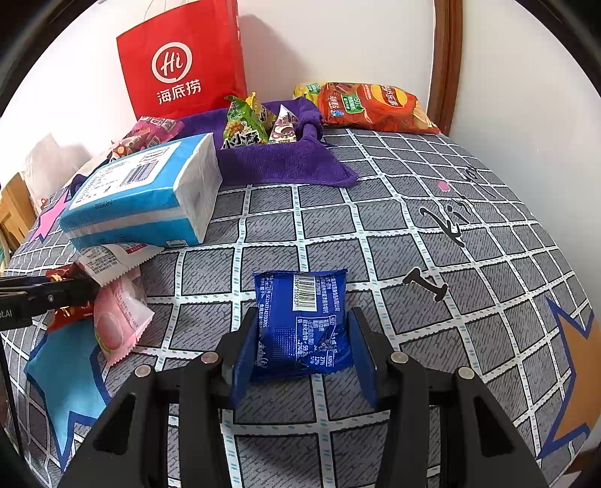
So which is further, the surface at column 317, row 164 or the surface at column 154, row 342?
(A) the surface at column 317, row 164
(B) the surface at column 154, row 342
A
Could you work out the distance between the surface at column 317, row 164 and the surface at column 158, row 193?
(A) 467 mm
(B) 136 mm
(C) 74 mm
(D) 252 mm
B
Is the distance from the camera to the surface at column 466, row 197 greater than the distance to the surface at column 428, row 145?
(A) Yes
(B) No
B
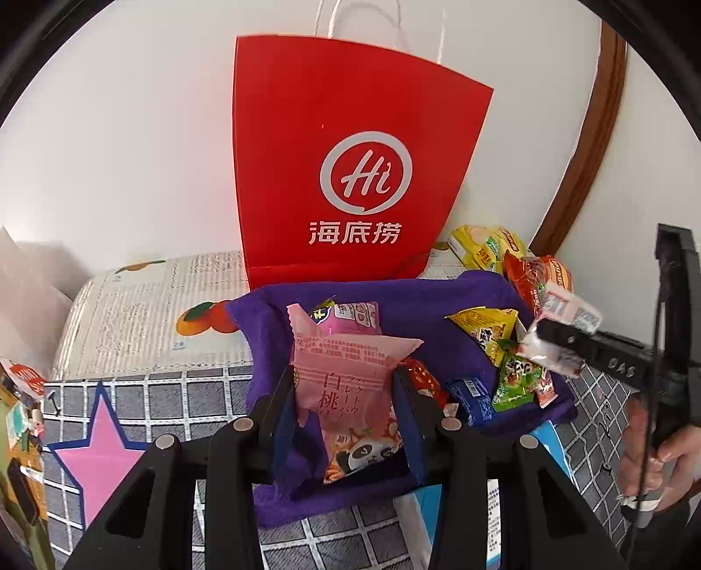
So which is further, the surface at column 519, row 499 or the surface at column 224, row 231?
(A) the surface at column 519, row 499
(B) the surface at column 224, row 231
B
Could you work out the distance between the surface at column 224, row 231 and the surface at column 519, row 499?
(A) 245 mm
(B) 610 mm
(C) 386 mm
C
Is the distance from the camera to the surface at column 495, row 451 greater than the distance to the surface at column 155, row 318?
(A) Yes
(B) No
B
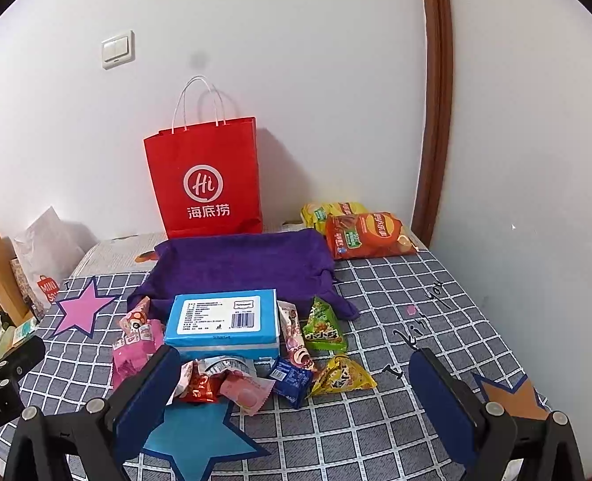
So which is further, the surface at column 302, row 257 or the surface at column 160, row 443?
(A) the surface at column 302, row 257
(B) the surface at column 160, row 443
A
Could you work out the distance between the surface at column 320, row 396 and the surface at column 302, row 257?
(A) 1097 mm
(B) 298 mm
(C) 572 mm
B
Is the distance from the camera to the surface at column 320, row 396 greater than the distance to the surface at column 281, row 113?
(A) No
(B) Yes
A
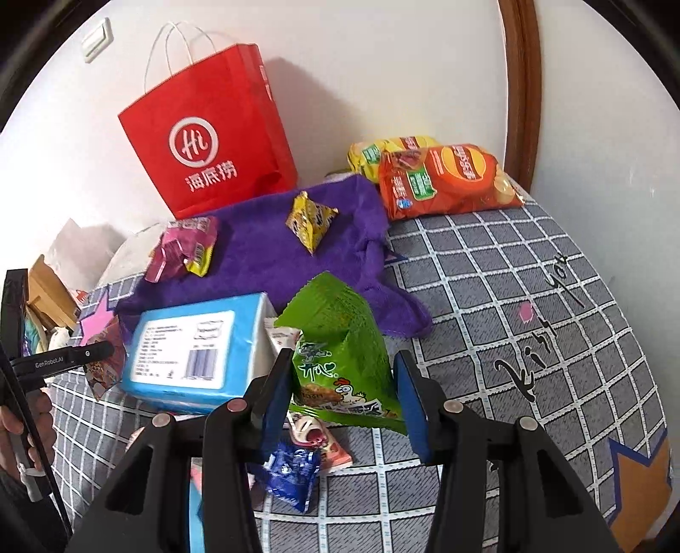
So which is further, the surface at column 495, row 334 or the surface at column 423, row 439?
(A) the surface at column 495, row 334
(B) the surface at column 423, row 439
A
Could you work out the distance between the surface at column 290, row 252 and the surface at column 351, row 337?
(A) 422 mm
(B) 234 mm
B
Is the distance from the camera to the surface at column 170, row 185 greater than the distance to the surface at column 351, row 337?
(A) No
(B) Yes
B
